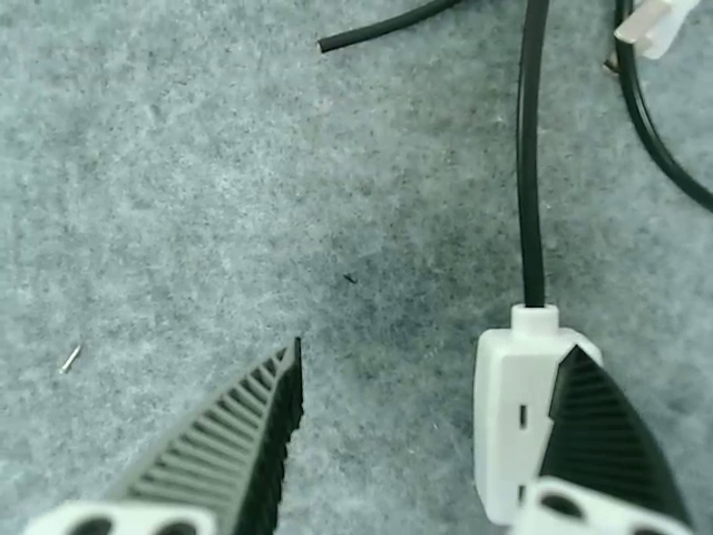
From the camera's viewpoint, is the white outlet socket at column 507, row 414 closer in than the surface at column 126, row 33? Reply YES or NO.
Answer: YES
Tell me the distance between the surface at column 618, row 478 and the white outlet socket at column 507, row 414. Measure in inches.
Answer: approximately 2.0 in
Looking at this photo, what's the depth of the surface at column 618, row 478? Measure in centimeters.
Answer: approximately 7.5 cm
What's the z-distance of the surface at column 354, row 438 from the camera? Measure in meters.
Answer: approximately 0.150 m
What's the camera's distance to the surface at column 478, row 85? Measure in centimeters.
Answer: approximately 15.1 cm
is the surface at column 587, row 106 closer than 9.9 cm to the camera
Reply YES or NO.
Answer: NO
